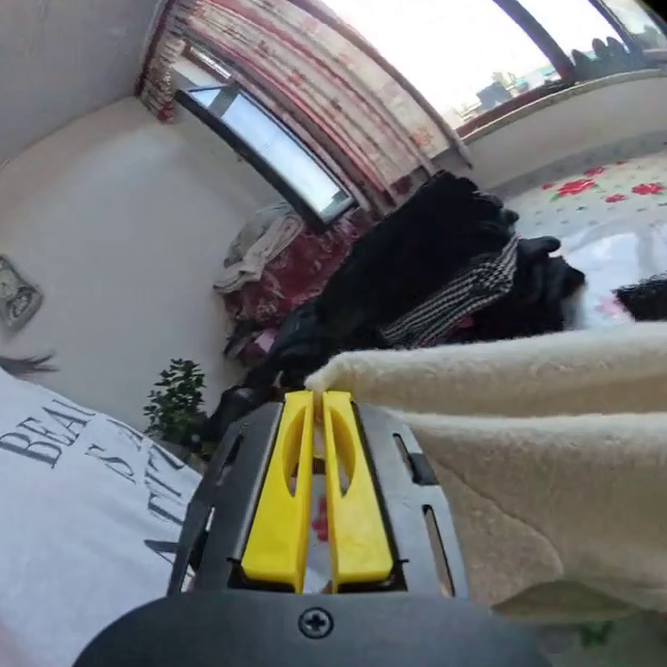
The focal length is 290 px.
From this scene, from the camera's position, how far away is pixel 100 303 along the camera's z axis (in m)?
1.779

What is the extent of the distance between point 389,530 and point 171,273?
2.549m

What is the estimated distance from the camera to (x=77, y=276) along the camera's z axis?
67.11 inches

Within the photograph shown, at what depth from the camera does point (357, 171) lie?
2304mm

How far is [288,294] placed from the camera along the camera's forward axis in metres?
2.048

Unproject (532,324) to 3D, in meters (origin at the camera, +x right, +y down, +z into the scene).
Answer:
(0.472, -0.042, 0.615)

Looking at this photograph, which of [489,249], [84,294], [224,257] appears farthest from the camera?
[224,257]

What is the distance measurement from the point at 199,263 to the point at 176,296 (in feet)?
1.191

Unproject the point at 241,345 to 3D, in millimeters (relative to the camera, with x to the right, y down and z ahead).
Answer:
(-694, 76, 2151)

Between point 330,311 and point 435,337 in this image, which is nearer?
point 435,337

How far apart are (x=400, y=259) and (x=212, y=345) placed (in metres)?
1.905

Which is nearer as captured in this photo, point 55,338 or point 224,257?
point 55,338

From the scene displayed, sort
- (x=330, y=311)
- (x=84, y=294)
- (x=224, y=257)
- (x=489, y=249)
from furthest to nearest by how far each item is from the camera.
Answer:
(x=224, y=257)
(x=84, y=294)
(x=330, y=311)
(x=489, y=249)

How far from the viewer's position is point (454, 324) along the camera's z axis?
73.5cm

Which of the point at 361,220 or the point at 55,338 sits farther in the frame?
the point at 361,220

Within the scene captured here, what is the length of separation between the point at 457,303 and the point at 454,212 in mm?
219

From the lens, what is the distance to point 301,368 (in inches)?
56.38

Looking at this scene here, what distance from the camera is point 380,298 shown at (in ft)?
2.694

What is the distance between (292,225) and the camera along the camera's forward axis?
88.82 inches

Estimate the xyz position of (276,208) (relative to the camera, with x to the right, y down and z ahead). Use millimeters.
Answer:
(-461, -1072, 2379)

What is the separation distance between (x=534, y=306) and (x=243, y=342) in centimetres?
192.8

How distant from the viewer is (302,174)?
251.2 cm

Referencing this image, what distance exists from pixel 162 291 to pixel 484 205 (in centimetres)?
224.7
